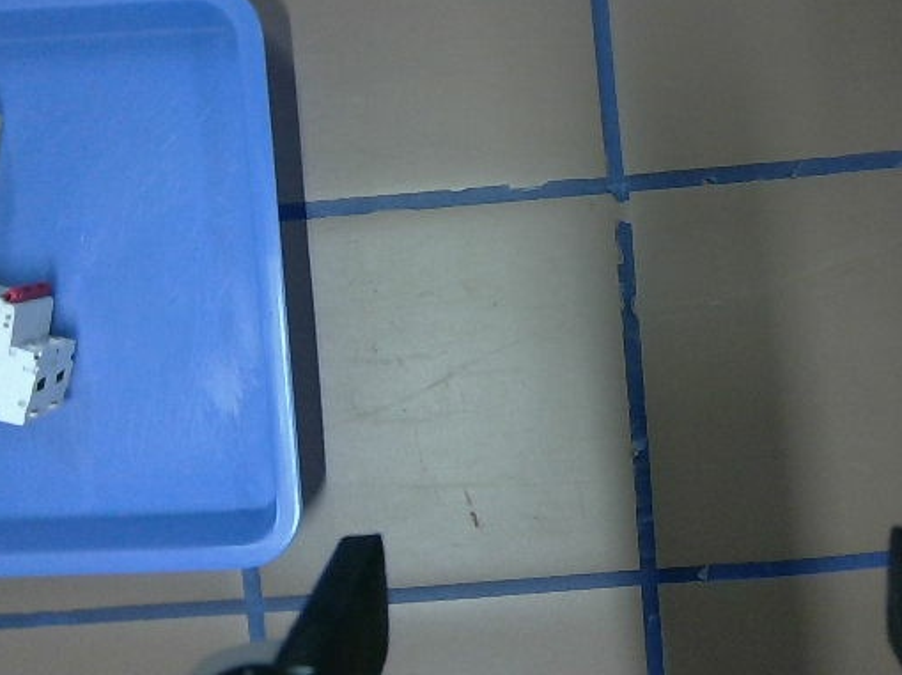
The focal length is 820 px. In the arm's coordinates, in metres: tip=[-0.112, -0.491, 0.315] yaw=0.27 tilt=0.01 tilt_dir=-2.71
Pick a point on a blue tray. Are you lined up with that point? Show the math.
Blue tray: pixel (133, 170)
Where the gripper would land: (594, 292)
Offset right in the picture ≈ -0.264 m
Offset up in the picture ≈ 0.073 m
Picture right, in the arm's axes = (cos(yaw), sin(yaw)) = (cos(0.27), sin(0.27)) = (0.964, 0.267)
Picture up, in the arm's axes = (-sin(yaw), cos(yaw)) = (-0.267, 0.964)
Move = offset right × picture right + offset up × picture up = -0.264 × (0.964, 0.267) + 0.073 × (-0.267, 0.964) = (-0.274, 0.000) m
Target = tip + move = (-0.112, -0.491) + (-0.274, 0.000) = (-0.386, -0.491) m
Length of the move = √((-0.274)² + 0.000²) = 0.274 m
Lined up (within 0.02 m)? 0.274 ≥ 0.02, so no
